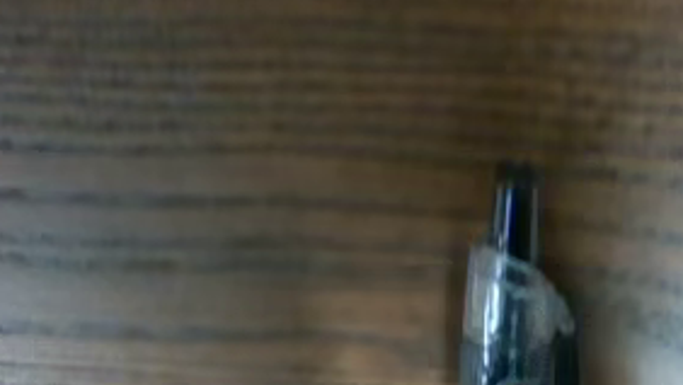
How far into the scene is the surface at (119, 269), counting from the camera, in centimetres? 11cm
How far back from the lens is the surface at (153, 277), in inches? 4in
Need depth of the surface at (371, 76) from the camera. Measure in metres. 0.09m
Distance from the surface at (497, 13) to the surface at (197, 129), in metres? 0.04m
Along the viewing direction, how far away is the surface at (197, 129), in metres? 0.10m
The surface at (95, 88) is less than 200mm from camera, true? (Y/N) Y
